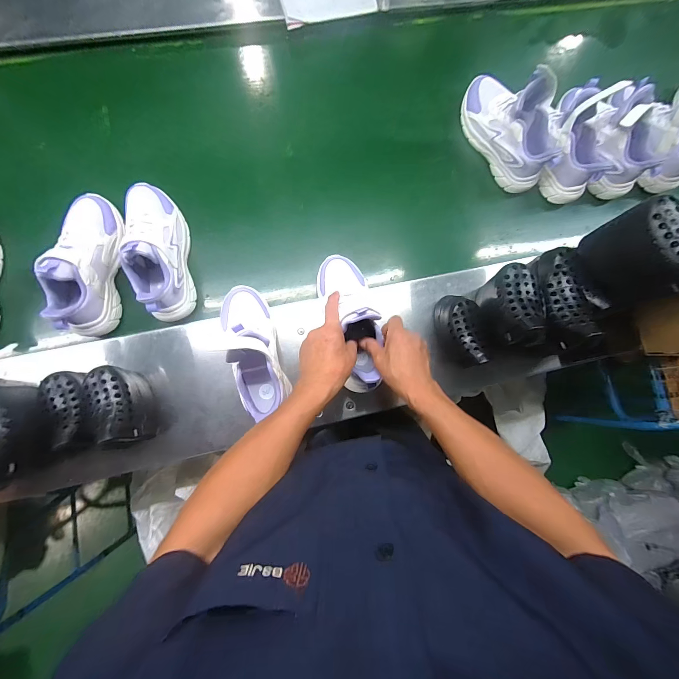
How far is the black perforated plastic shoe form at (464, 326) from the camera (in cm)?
55.6
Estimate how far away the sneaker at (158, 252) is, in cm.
54.0
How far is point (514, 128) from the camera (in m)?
0.569
